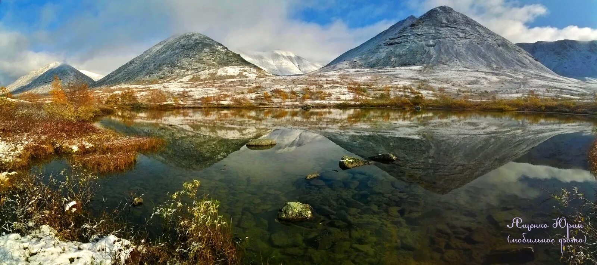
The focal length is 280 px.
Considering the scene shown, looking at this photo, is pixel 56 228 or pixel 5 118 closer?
pixel 56 228

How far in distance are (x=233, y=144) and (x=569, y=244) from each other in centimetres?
2994

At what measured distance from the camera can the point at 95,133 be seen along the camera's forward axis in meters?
32.4

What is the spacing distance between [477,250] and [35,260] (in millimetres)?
15520

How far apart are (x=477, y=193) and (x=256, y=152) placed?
19789mm

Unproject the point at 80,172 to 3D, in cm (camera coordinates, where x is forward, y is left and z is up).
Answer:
(1991, 1567, -287)

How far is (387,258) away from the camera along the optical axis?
1073 centimetres

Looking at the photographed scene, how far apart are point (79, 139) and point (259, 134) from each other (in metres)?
21.2

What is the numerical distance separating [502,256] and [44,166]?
97.8 feet

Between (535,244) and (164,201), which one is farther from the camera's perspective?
(164,201)

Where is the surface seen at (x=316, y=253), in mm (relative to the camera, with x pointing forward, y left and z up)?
(10914, -698, -4777)

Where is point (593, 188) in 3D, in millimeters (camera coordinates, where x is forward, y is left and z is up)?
(18984, -20236, -3809)

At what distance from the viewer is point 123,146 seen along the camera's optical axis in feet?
89.1

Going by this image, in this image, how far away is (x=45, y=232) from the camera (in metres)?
10.1

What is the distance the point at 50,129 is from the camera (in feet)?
94.2

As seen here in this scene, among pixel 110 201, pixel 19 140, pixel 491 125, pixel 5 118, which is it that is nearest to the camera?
pixel 110 201

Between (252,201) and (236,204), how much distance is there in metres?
0.97

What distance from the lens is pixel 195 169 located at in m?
22.5

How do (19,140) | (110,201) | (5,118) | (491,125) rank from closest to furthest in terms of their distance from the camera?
(110,201) < (19,140) < (5,118) < (491,125)

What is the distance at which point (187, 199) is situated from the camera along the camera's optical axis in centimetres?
1595

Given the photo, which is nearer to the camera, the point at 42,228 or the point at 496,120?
the point at 42,228

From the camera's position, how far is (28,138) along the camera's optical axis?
968 inches

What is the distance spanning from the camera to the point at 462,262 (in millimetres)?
10469
